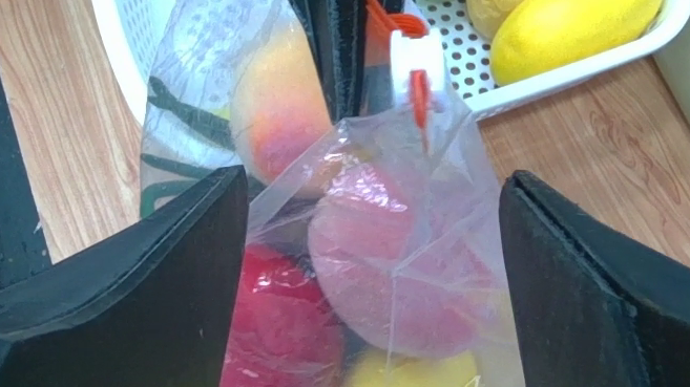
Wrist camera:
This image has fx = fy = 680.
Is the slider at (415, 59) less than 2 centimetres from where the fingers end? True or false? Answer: False
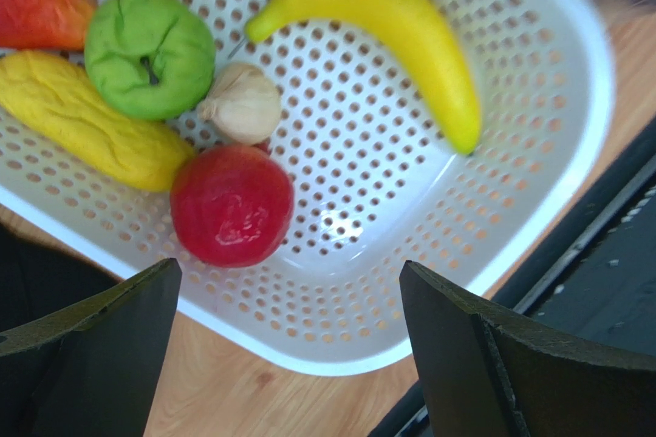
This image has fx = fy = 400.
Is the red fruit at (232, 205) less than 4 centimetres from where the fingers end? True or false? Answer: False
